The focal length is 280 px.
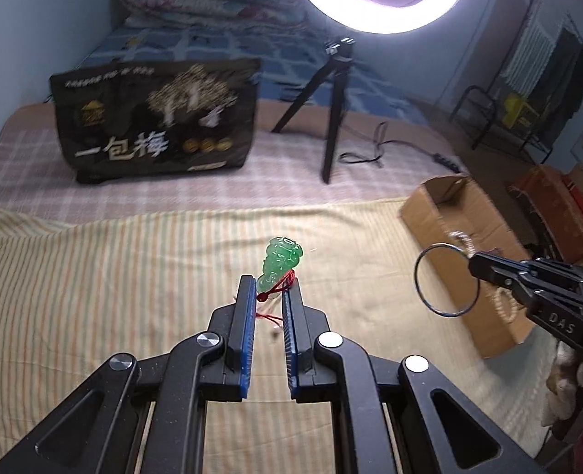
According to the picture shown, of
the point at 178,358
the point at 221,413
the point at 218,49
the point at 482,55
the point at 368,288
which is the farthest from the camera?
the point at 482,55

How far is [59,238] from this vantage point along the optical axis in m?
0.22

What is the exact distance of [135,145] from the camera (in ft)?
0.88

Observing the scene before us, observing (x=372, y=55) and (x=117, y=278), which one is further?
(x=372, y=55)

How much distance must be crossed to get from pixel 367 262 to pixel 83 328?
31.0 centimetres

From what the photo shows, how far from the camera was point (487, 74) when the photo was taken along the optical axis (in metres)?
1.65

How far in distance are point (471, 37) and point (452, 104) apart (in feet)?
2.07

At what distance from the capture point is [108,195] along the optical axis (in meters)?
0.28

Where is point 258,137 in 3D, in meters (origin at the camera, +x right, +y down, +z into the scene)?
(-0.049, -0.155, 0.417)

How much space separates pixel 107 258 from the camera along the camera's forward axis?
235mm

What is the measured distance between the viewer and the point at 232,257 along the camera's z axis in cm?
28.3

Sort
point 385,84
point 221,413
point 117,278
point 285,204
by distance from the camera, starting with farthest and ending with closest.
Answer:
1. point 385,84
2. point 285,204
3. point 117,278
4. point 221,413

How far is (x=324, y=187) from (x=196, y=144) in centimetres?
18.3

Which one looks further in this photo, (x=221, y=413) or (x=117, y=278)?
(x=117, y=278)

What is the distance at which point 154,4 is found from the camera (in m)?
0.62

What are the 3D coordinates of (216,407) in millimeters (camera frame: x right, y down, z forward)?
(-58, 143, 197)

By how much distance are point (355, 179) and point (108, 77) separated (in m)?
0.36

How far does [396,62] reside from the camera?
1.56 metres

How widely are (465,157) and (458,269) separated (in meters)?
1.54

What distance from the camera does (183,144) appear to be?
0.976ft

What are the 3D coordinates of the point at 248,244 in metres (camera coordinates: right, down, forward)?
(-0.045, 0.008, 0.297)

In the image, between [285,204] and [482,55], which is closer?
[285,204]

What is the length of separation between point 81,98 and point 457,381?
20.59 inches
